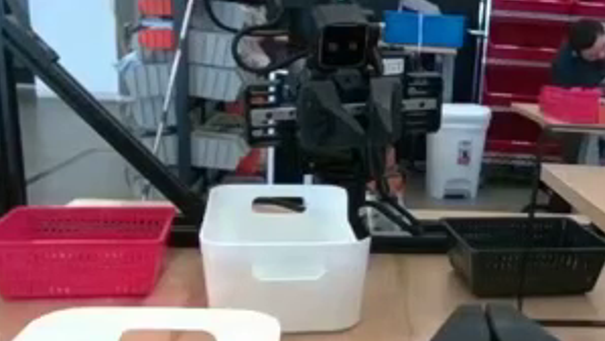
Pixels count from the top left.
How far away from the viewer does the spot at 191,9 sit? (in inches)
Roughly 111.0 in from the viewpoint.
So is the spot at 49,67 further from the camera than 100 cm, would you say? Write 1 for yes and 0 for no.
0
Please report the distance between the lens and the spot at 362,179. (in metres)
It's roughly 0.728 m from the lens.
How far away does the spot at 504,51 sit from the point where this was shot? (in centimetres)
401.6 cm, roughly.
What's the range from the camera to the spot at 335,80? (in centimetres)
The camera is 59.7 cm from the spot at 335,80.
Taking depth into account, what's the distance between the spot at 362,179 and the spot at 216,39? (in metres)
Roughly 2.257 m in a straight line.
